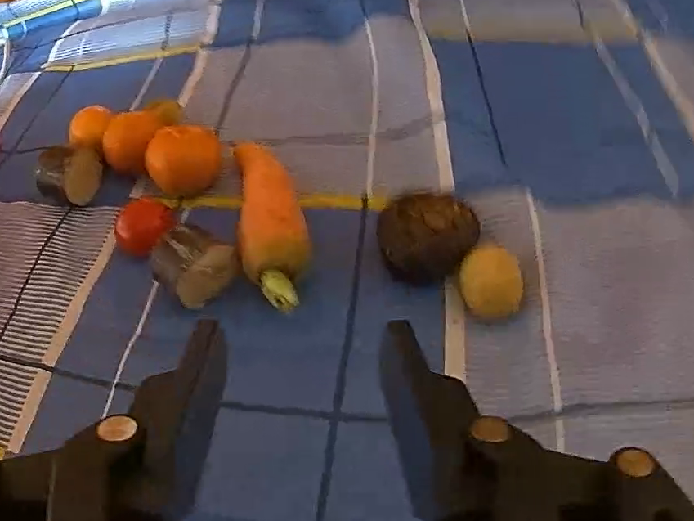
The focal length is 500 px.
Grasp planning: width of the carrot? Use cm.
2.9
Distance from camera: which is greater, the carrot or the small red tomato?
small red tomato
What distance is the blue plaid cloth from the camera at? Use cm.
27.8
